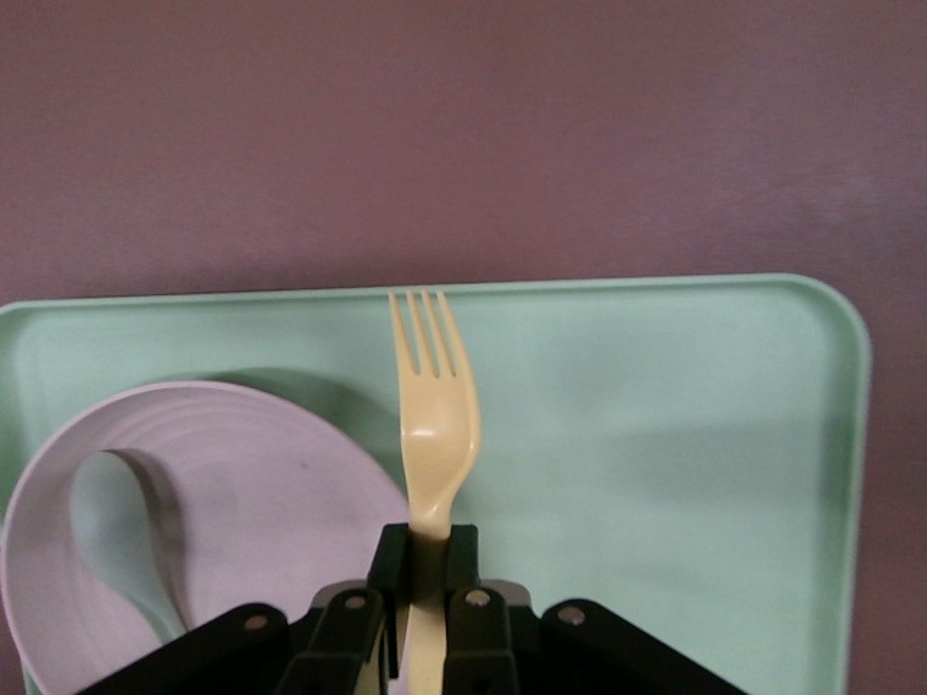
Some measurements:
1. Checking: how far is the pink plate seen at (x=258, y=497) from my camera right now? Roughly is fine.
250 mm.
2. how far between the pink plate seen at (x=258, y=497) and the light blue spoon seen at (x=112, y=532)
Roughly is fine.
62 mm.
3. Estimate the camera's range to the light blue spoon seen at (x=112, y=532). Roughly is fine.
240 mm.
